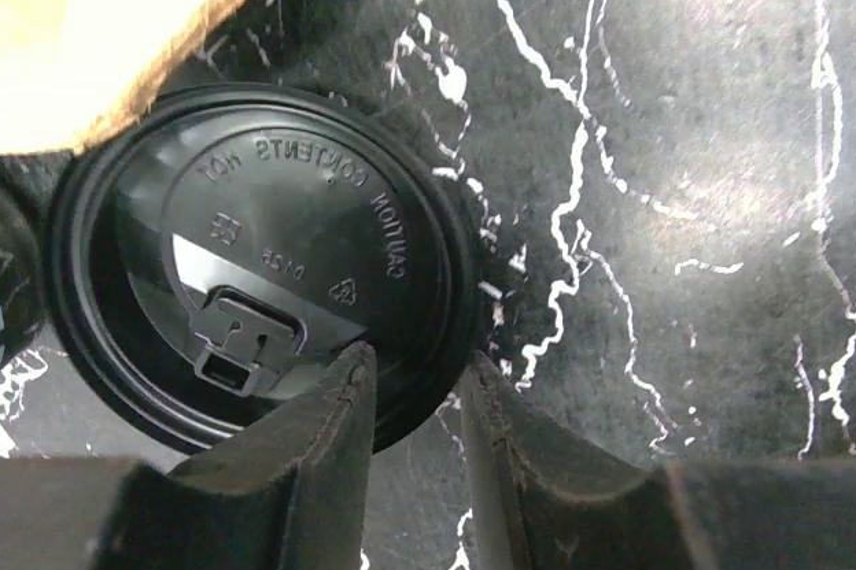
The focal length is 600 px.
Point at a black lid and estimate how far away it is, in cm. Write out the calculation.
Position in the image: (259, 241)
Opposite edges: (48, 267), (475, 267)
Size in pixels = 475 − 48 = 427 px
Physical size ≈ 11.0 cm
Depth = focal length × physical size ÷ size in pixels = 600 × 11.0 ÷ 427 = 15.5 cm
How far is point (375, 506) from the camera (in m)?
0.181
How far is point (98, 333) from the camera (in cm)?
15.7
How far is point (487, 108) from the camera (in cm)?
12.5
